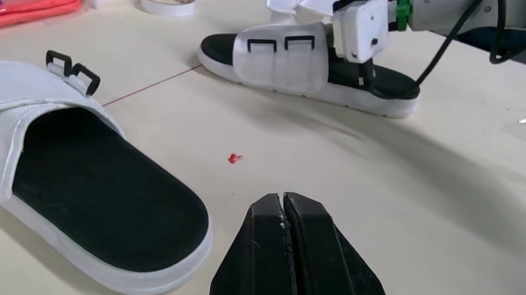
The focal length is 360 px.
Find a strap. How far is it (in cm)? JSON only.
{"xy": [278, 57], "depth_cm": 38.5}
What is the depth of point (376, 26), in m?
0.317
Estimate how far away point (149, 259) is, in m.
0.200
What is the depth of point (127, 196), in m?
0.228
